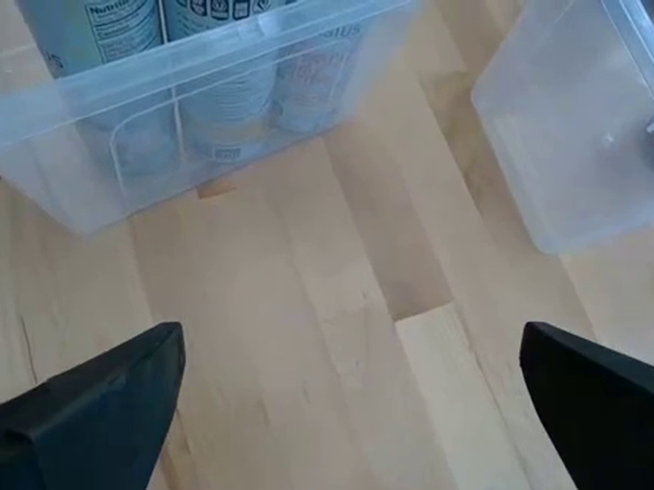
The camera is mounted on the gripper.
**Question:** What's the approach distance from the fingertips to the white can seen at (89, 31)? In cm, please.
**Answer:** 11.1 cm

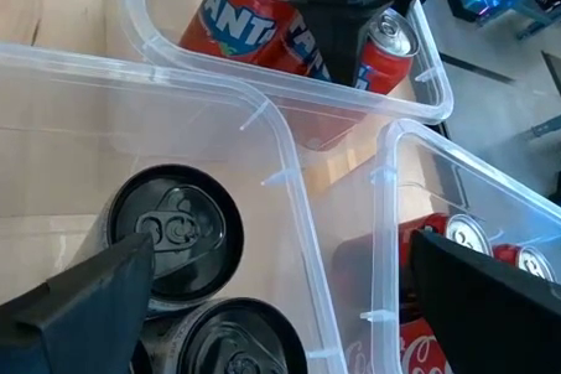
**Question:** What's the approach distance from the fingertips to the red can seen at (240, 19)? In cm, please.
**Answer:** 23.7 cm

